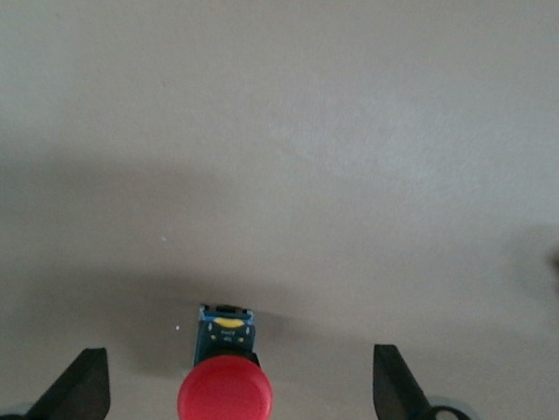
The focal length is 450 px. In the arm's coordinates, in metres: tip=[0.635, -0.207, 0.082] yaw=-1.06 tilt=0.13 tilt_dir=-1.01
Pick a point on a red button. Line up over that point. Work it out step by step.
Red button: pixel (225, 400)
Going straight down, the gripper lands at: (232, 285)
Error right in the image ≈ -0.007 m
Error up in the image ≈ -0.023 m
Image right, in the arm's axes = (cos(yaw), sin(yaw)) = (cos(-1.06), sin(-1.06)) = (0.489, -0.872)
Image up, in the arm's axes = (-sin(yaw), cos(yaw)) = (0.872, 0.489)
Move = error right × image right + error up × image up = -0.007 × (0.489, -0.872) + (-0.023) × (0.872, 0.489) = (-0.023, -0.005) m
Target = tip + move = (0.635, -0.207) + (-0.023, -0.005) = (0.612, -0.212) m
Length of the move = √((-0.023)² + (-0.005)²) = 0.024 m
Already lined up (within 0.02 m)? 0.024 ≥ 0.02, so no
